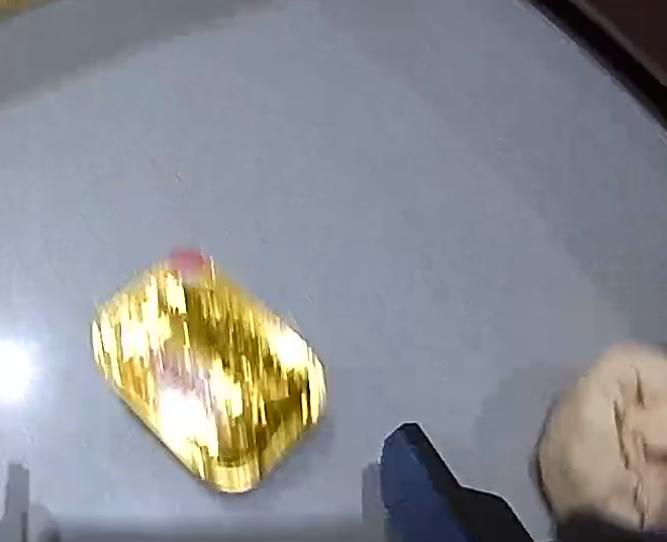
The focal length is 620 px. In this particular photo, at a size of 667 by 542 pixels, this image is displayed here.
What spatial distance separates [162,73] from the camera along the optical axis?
0.200 metres

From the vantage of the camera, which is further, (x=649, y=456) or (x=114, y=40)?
(x=114, y=40)

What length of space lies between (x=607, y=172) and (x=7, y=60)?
0.747ft

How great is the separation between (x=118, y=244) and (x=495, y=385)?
112mm

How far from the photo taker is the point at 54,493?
0.414 ft

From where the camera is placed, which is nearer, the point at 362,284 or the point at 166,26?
the point at 362,284

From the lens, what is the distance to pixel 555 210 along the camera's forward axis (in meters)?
0.207

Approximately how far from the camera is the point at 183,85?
0.198m

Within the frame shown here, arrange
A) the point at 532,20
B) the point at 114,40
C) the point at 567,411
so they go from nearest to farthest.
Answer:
the point at 567,411
the point at 114,40
the point at 532,20

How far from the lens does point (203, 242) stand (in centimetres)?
16.9

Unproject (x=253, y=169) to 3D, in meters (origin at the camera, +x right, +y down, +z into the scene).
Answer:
(-0.024, -0.031, 0.186)

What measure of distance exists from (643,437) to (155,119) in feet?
0.558

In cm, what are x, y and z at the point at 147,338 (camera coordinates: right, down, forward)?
(-4.2, 1.5, 13.4)

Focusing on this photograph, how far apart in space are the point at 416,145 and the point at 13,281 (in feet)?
0.443

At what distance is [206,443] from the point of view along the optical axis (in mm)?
127

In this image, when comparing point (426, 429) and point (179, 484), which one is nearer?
point (179, 484)

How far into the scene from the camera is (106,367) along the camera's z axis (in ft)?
0.438

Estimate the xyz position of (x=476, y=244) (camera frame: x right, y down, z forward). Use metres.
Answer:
(0.045, -0.008, 0.191)

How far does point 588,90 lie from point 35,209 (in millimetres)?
226

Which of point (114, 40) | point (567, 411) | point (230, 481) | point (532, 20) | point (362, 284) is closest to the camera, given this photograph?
point (230, 481)

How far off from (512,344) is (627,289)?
0.056 m

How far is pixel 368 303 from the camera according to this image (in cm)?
17.1

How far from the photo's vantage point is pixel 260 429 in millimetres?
131
